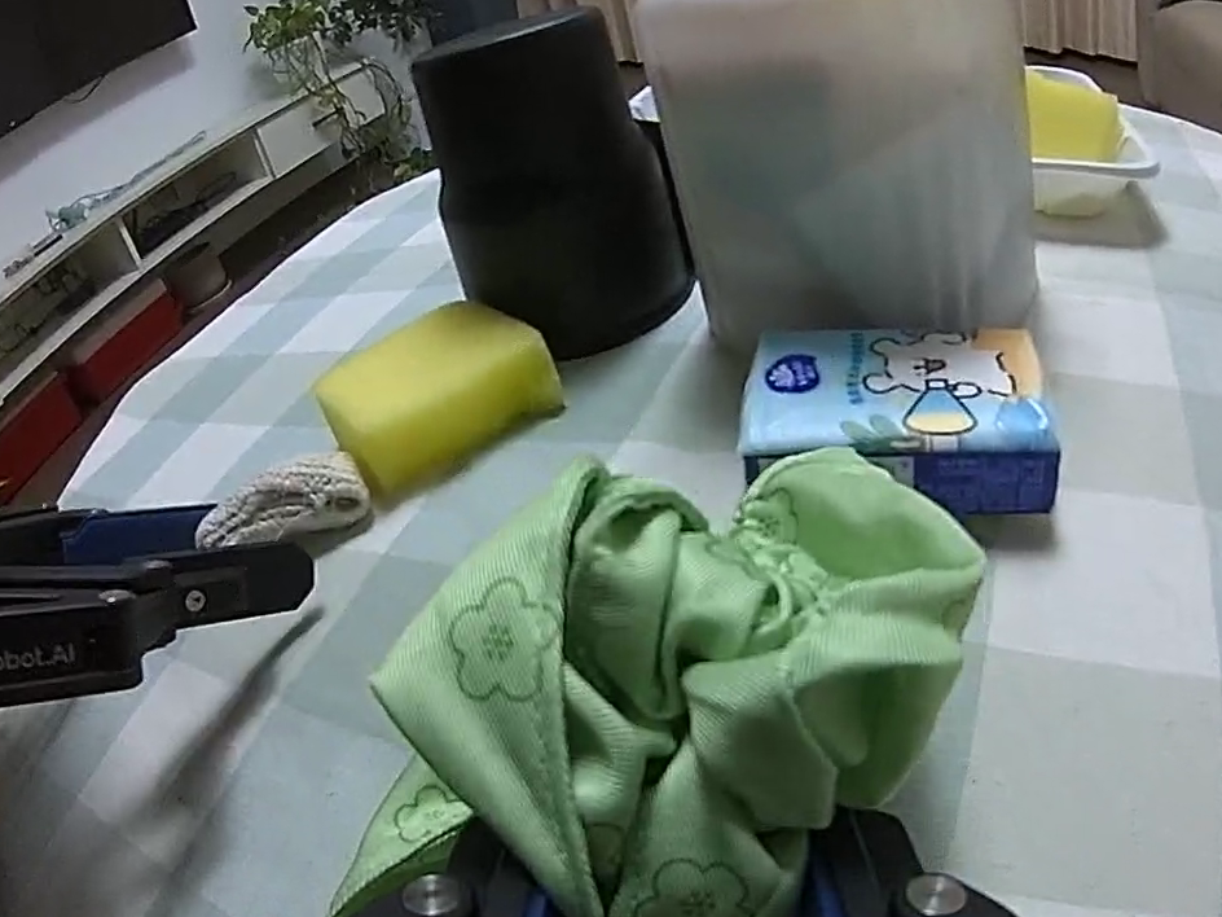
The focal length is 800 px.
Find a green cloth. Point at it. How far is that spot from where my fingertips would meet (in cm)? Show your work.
Where the fingertips would meet: at (683, 766), depth ≈ 12.9 cm
Green cloth: at (649, 697), depth ≈ 9.4 cm
Ahead = object depth - fingertip depth = 9.4 - 12.9 = -3.5 cm
Right of the fingertips ≈ -0.4 cm
Down from the fingertips ≈ -1.9 cm
Distance = sqrt(ahead^2 + right^2 + down^2) = sqrt((-3.5)^2 + (-0.4)^2 + (-1.9)^2) = 4.0 cm
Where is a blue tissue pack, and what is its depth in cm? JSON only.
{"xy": [944, 411], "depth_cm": 16.9}
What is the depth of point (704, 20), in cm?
16.4
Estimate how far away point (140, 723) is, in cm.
18.5
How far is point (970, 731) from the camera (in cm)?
14.3
